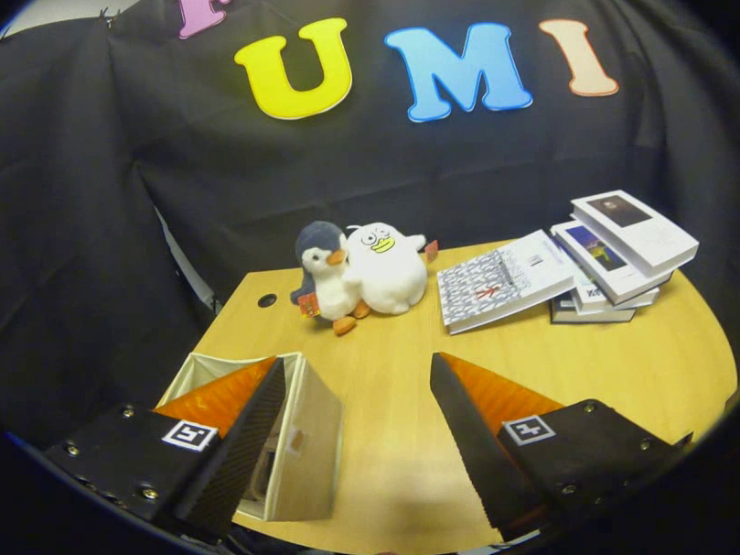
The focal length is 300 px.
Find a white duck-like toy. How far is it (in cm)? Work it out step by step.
Pixel: (387, 267)
Edge pixels: (348, 266), (426, 270)
Size in pixels = sqrt((426 - 348)^2 + (270 - 266)^2) = 78 px
Real size ≈ 15.5 cm
Depth = focal length * real size / size in pixels = 300 * 15.5 / 78 = 59.6 cm
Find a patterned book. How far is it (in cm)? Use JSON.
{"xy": [509, 279], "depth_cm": 49.4}
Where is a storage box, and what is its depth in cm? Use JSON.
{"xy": [297, 435], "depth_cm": 26.3}
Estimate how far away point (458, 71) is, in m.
0.634
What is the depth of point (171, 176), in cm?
87.6
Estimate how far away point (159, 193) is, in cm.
90.8
